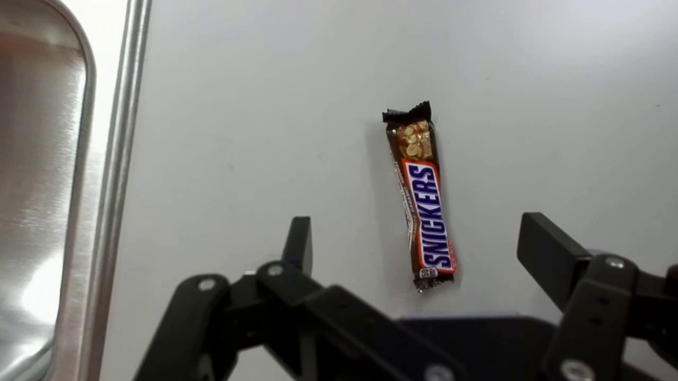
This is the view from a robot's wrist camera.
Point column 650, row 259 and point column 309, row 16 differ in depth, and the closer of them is point column 309, row 16.
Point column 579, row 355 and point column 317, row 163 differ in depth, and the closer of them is point column 579, row 355.
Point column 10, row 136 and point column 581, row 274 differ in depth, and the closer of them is point column 581, row 274.
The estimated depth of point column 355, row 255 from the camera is 0.29 m.
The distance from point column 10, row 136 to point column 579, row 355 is 0.36 m.
